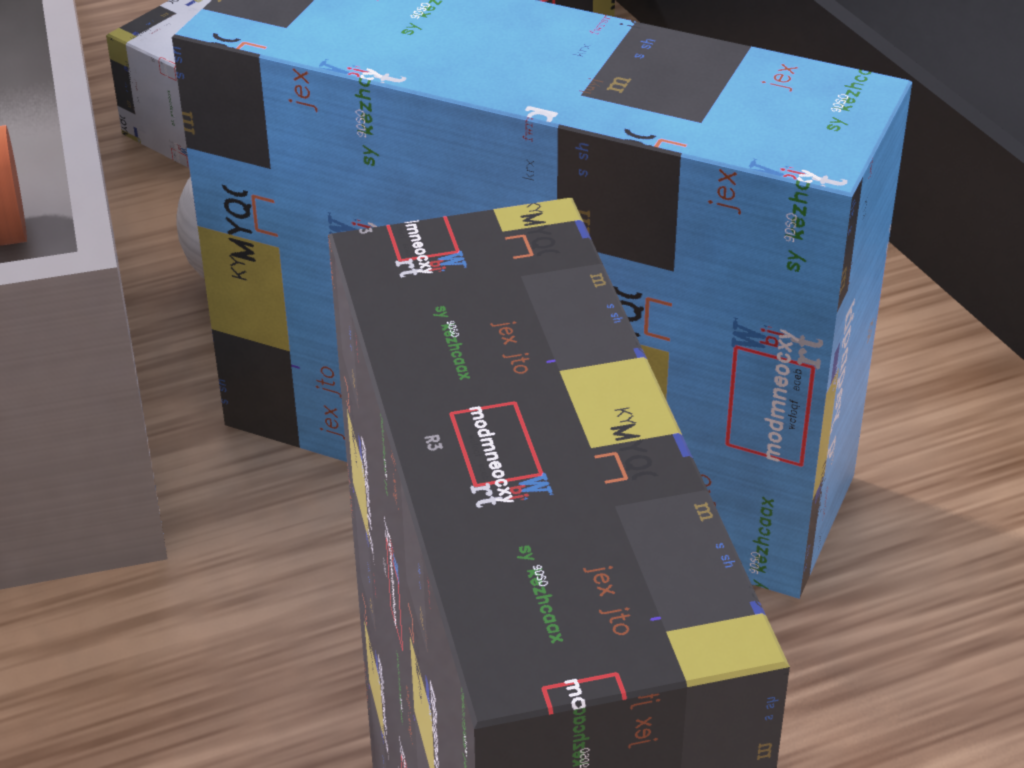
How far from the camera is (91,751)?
0.58 metres

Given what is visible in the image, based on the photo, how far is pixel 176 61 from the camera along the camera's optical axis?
0.59 m

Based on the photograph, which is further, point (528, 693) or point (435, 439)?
point (435, 439)

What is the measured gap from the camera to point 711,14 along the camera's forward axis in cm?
83.8

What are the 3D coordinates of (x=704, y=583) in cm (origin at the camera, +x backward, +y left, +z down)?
(-35.7, -3.5, 3.6)

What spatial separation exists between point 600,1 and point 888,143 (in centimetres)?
34.7

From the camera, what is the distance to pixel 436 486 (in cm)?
37.6

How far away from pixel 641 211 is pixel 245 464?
19.2cm

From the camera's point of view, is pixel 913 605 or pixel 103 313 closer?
pixel 103 313

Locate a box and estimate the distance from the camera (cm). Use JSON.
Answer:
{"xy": [658, 173], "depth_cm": 54.6}

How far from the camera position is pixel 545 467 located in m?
0.38

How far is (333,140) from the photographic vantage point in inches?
23.13

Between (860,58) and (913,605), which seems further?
(860,58)

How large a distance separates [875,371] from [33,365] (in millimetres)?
303

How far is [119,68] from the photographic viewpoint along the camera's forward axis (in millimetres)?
805

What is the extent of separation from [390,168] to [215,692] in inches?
6.61

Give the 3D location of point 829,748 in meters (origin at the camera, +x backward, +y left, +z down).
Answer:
(-0.582, -0.094, 0.108)

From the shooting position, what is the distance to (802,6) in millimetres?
773
